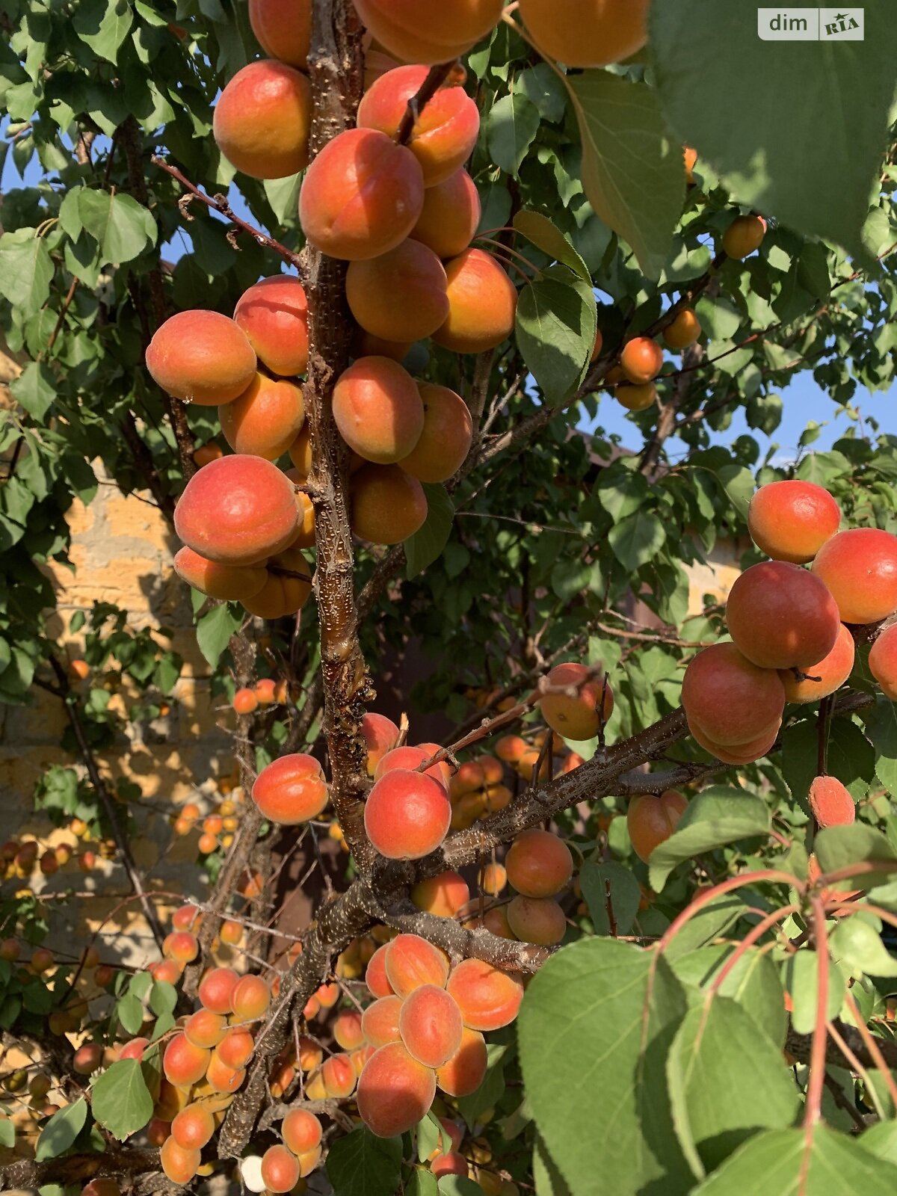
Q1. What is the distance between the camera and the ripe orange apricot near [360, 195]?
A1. That's 32.2cm.

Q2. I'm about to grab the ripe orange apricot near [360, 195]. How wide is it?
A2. My estimate is 4.4cm.

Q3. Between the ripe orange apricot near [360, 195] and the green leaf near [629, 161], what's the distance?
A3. About 10.3cm apart.

